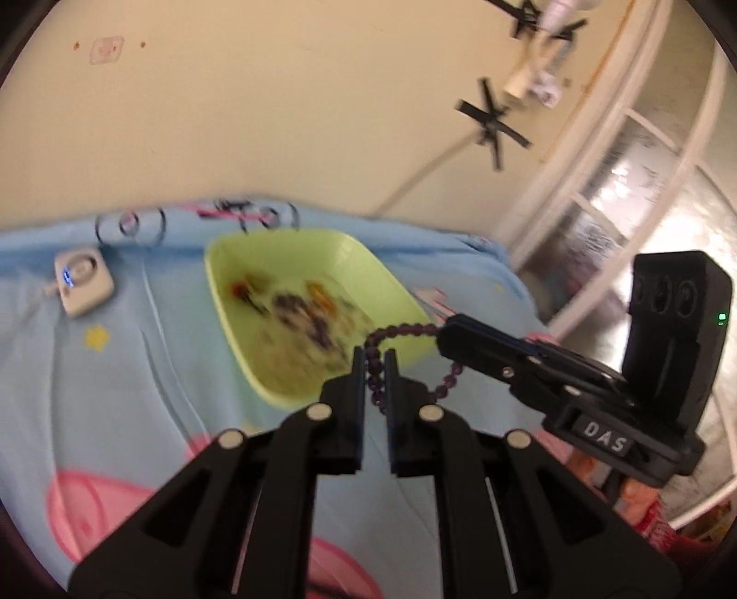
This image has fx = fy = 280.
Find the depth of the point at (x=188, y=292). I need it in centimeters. 22.7
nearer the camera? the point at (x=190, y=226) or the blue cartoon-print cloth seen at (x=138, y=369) blue cartoon-print cloth seen at (x=138, y=369)
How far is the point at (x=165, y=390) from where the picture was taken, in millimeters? 161
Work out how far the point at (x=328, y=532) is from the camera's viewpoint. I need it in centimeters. 14.2
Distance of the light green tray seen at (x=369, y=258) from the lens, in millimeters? 309
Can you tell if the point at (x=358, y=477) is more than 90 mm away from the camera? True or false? True.
